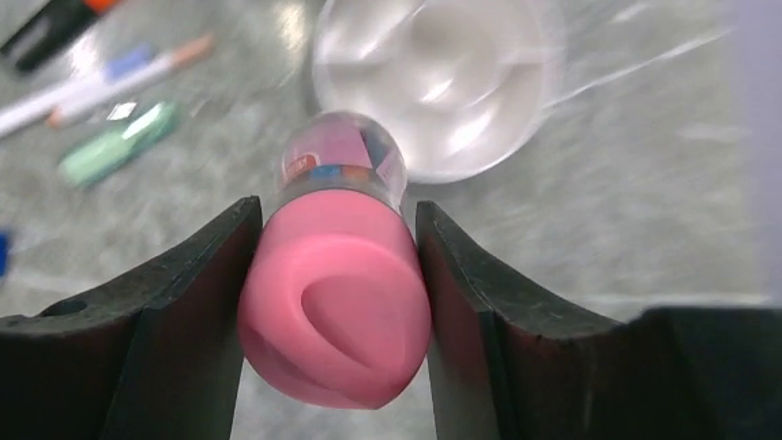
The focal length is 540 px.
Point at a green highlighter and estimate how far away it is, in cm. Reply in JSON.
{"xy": [102, 154], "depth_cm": 37.0}
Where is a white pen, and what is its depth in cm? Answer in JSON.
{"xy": [38, 105], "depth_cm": 36.3}
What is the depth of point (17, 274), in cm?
37.6
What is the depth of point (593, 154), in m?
0.45
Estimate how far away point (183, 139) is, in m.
0.39
